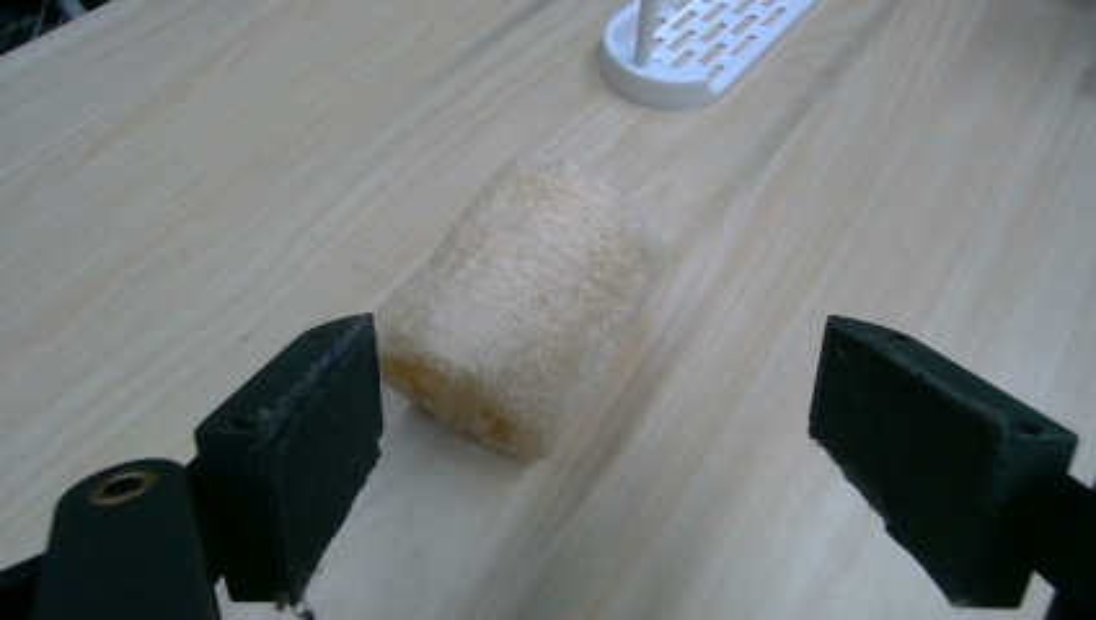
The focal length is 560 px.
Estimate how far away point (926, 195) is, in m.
0.235
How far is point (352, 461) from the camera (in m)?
0.084
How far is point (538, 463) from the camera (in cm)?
18.0
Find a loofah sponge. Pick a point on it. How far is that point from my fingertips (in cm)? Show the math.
Where the fingertips would meet: at (596, 347), depth ≈ 11.4 cm
Loofah sponge: at (523, 303), depth ≈ 14.5 cm
Forward = object depth - fingertip depth = 14.5 - 11.4 = 3.1 cm
Right of the fingertips ≈ -1.6 cm
Down from the fingertips ≈ -0.9 cm
Distance = √(forward² + right² + down²) = √(3.1² + (-1.6)² + (-0.9)²) = 3.6 cm
